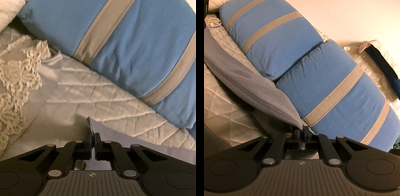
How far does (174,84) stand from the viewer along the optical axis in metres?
0.28

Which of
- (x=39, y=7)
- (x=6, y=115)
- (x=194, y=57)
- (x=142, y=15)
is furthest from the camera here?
(x=194, y=57)

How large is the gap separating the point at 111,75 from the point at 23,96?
0.20 meters

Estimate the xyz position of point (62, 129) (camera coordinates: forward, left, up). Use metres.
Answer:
(0.174, 0.051, -0.045)

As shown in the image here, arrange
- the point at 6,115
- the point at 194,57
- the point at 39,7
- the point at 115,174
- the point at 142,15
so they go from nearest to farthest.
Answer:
the point at 115,174 → the point at 6,115 → the point at 39,7 → the point at 142,15 → the point at 194,57

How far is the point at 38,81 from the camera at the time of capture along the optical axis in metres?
0.20

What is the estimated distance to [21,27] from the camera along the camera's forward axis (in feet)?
0.83

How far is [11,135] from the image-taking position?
12.5 centimetres

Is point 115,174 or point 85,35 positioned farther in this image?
point 85,35

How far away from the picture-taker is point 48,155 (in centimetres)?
7.7

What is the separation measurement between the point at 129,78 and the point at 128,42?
0.09 metres

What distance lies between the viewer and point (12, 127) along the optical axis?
13.0 centimetres

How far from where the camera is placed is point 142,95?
1.042ft

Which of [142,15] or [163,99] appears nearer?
[142,15]

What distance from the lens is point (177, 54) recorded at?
24.7cm

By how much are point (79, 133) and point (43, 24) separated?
8.84 inches

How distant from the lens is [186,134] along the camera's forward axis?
345 millimetres

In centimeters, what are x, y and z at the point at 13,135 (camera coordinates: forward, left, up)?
(12.7, 10.3, -4.4)

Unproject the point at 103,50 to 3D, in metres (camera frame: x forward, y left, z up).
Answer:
(0.255, -0.012, 0.100)

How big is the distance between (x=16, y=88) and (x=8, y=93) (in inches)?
0.78

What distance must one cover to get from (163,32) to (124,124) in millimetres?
218

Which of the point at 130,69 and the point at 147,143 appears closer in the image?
the point at 147,143

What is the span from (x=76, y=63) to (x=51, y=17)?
0.12m
